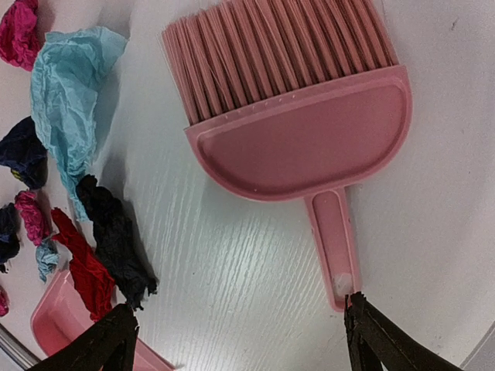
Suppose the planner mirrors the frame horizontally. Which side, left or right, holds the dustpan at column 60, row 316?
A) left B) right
B
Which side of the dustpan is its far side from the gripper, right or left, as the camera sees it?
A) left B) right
A
